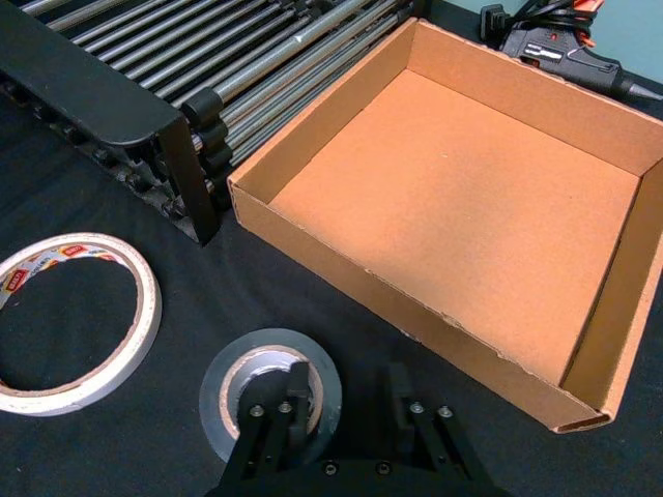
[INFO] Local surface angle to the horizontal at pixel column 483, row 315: 1 degree
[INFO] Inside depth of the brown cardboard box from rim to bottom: 38 mm
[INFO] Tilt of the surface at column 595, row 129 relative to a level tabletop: 89 degrees
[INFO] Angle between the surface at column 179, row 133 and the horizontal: 86 degrees
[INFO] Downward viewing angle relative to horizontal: 58 degrees
